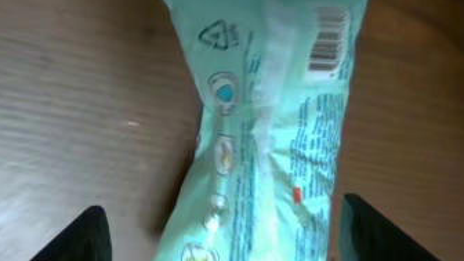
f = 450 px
Direction to move the gripper sideways, toward the pale green plastic packet at [267, 24]: right.
The correct sideways move for the gripper to avoid the printed black barcode at [329, 49] is to the left.
best vertical move in the frame to get away from the printed black barcode at [329, 49]: down
